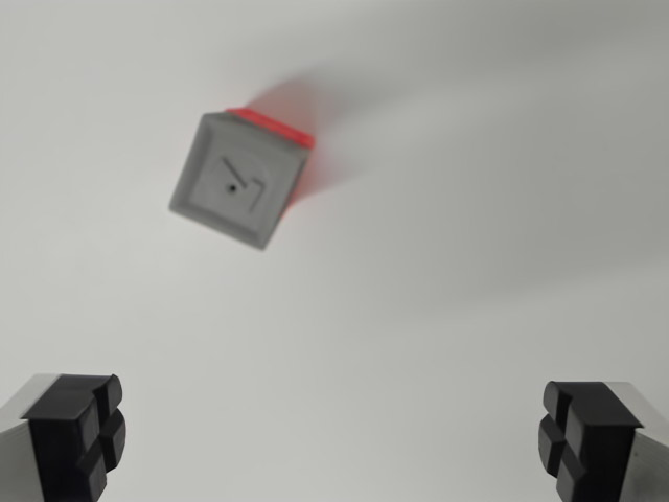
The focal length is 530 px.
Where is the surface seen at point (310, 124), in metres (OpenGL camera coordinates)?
(-0.022, 0.089, -0.369)

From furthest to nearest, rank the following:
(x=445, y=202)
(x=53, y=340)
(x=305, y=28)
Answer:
(x=53, y=340) → (x=445, y=202) → (x=305, y=28)

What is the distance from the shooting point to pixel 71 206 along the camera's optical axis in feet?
1.278

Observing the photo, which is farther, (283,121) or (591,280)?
(591,280)

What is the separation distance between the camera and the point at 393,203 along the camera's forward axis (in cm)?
38.3

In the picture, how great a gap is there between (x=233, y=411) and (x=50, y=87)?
0.904 ft

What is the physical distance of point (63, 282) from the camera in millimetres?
406

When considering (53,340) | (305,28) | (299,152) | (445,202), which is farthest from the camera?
(53,340)

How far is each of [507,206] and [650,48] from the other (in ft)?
0.446

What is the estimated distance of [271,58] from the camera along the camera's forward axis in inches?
14.11

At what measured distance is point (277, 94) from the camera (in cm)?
36.5

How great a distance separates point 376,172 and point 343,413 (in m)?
0.197

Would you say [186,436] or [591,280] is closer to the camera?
[591,280]

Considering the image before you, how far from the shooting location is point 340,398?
1.401ft

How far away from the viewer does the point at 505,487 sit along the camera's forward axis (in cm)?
44.6

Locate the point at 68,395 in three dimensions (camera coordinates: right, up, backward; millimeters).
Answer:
(-50, -26, -97)

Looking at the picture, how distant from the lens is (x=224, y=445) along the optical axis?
1.447 ft

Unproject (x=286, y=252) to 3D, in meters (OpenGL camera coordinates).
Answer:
(-0.042, 0.000, -0.395)

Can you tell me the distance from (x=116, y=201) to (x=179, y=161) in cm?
5.6

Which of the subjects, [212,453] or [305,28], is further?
[212,453]

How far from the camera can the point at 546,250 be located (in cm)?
39.0

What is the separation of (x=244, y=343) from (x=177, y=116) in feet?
0.579

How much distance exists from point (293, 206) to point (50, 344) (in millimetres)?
224
